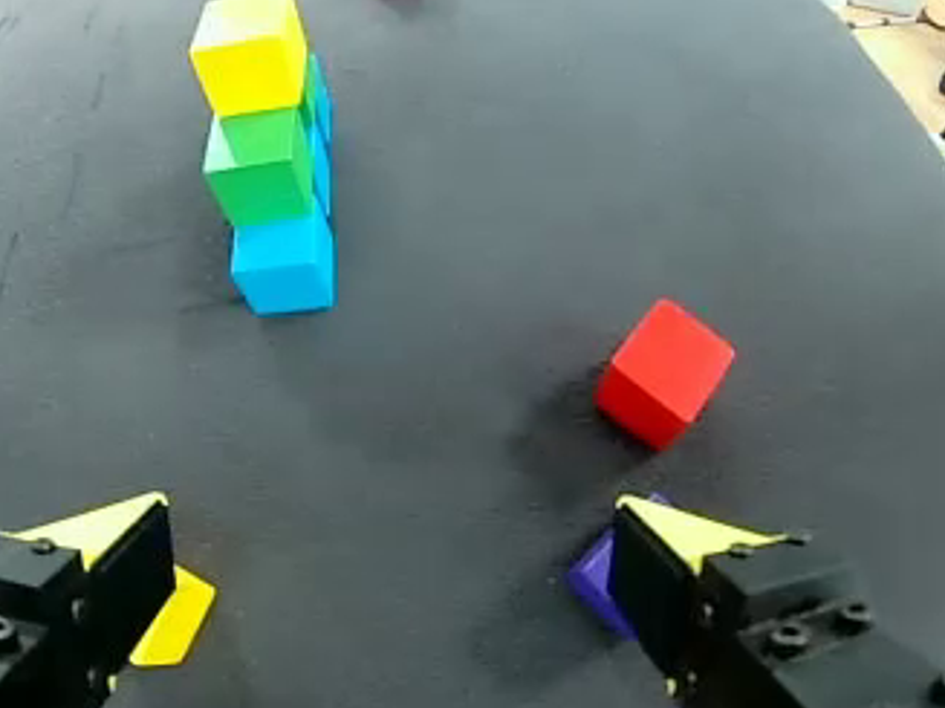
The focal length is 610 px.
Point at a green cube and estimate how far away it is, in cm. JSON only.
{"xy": [255, 169], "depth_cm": 18.6}
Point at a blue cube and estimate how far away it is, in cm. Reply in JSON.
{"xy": [281, 258], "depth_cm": 20.0}
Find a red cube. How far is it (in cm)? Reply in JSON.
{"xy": [666, 371], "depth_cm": 16.3}
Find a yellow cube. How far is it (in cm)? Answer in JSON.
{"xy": [249, 53], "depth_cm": 17.4}
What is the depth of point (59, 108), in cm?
31.8
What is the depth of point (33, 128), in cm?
31.3
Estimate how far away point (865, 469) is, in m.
0.16
